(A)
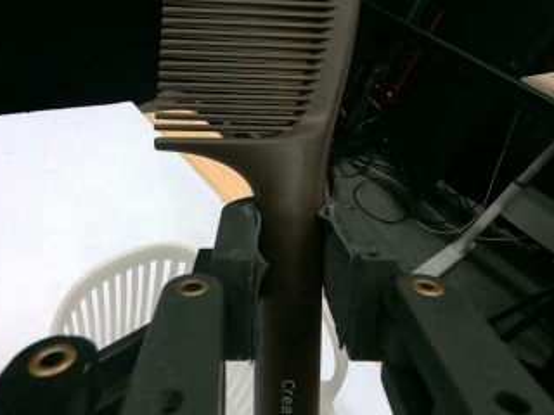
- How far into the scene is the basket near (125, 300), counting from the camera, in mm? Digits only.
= 205
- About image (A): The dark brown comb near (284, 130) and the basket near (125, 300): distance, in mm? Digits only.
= 166
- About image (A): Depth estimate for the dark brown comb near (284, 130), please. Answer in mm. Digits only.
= 81
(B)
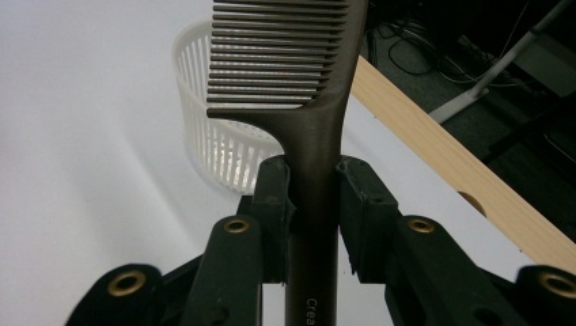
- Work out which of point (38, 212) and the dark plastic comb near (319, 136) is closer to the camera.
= dark plastic comb near (319, 136)
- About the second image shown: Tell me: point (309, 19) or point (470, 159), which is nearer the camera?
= point (309, 19)
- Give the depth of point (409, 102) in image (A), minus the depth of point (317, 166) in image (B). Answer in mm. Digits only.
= 1587
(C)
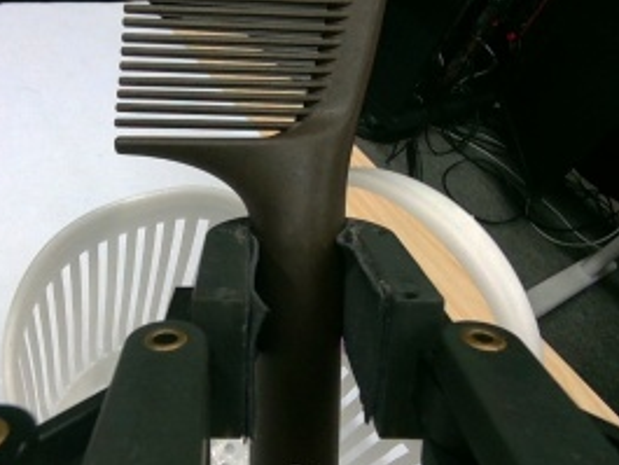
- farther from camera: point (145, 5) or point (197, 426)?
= point (145, 5)
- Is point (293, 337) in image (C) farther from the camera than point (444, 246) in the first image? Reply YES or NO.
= NO
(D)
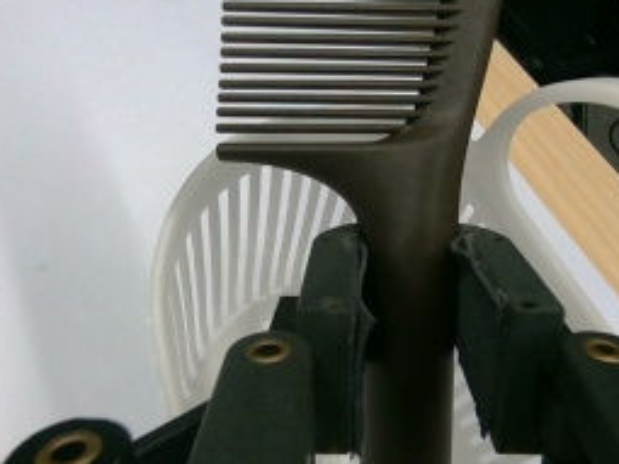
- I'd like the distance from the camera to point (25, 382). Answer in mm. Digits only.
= 178
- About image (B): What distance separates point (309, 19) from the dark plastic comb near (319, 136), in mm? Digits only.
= 31
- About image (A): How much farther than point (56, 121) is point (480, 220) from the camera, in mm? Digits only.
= 1036
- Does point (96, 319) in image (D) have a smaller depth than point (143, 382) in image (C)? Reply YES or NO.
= NO
